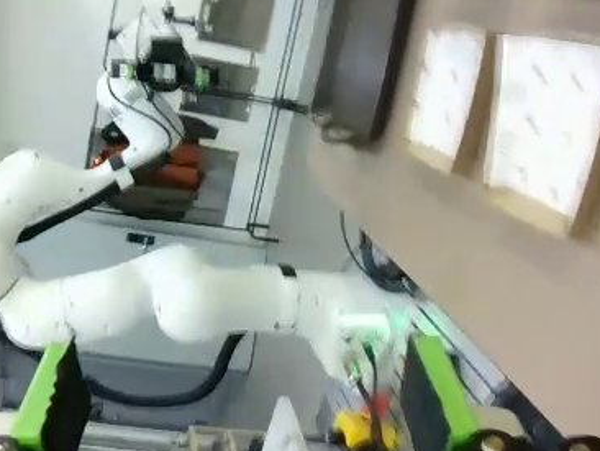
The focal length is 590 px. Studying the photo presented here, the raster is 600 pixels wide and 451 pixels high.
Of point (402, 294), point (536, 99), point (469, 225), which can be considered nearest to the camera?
point (536, 99)

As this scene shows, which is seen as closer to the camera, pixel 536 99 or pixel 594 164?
pixel 594 164

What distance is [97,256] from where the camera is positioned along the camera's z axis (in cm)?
423.4

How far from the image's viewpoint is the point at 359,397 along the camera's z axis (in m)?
0.953

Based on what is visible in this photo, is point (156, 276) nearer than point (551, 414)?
No

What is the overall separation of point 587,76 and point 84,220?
13.542 feet

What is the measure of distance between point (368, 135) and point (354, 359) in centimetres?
38.1

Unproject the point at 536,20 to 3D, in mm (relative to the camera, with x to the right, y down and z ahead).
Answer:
(216, -178, 485)

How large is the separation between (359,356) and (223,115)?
3432mm

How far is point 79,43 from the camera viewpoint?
3.791m

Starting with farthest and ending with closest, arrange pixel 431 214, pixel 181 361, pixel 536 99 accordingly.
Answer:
pixel 181 361
pixel 431 214
pixel 536 99

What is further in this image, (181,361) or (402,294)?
(181,361)

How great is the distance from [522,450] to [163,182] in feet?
13.693

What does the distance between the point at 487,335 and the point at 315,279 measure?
1.611 feet

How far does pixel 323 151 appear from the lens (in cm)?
101.0

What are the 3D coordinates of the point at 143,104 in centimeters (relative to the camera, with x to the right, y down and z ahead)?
(-24.9, -19.4, 91.6)

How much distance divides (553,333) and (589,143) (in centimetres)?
14.5

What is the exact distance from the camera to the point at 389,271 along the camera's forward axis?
3.171ft

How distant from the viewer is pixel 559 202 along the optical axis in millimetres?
441

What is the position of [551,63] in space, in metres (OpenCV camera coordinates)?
(0.208, -0.127, 0.445)

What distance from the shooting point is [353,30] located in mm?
945

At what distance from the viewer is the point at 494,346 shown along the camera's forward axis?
49.6cm

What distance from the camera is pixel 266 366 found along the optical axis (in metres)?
3.966
